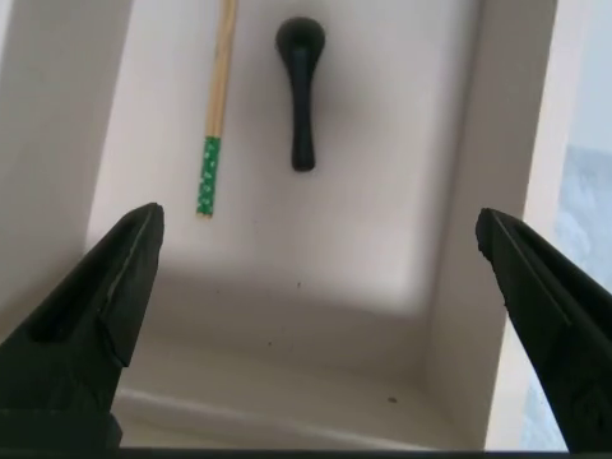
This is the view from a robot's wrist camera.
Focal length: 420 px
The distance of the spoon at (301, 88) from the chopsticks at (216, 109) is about 82 mm.
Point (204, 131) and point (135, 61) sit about 94 mm from each other.
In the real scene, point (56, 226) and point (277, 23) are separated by 268 mm, point to point.
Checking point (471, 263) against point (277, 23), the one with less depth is point (471, 263).
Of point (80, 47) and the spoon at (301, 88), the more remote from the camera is the spoon at (301, 88).
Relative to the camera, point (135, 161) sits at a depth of 388 mm.
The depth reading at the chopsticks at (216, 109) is 387 mm.
